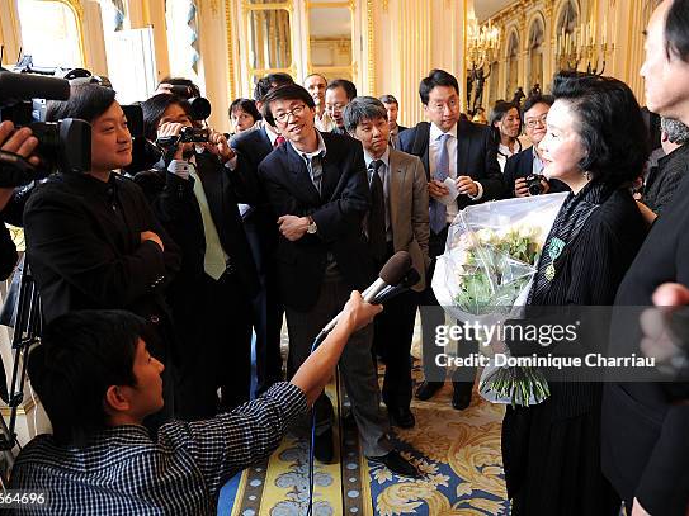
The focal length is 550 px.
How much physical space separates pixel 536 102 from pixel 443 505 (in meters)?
2.07

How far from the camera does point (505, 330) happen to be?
146 cm

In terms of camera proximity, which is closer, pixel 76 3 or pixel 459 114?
pixel 459 114

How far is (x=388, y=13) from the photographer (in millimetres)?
8173

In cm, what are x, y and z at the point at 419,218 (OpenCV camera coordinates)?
(35, -19, 260)

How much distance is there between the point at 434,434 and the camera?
2.57 meters

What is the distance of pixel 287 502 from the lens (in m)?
2.13

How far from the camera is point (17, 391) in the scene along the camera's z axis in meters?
1.72

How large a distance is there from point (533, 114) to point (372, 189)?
1.07m

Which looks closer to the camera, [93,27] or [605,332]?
[605,332]

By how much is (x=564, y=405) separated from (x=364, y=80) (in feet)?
24.8

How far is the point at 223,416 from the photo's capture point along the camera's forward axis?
1069mm

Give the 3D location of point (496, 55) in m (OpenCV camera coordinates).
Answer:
(3.57, -4.76, 12.96)

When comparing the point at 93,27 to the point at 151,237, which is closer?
the point at 151,237

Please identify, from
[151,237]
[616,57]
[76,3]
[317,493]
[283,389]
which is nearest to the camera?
[283,389]

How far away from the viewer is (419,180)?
2.56 meters

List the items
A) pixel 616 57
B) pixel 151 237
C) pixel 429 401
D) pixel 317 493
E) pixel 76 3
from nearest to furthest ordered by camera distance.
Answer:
pixel 151 237
pixel 317 493
pixel 429 401
pixel 76 3
pixel 616 57

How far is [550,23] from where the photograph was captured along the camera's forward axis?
1058 centimetres

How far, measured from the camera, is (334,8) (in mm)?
8158

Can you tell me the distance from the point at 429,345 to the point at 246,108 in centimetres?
224

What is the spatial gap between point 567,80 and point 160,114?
1.48 meters

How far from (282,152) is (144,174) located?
21.4 inches

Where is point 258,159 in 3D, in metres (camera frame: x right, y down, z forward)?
(-0.40, -0.46, 2.56)
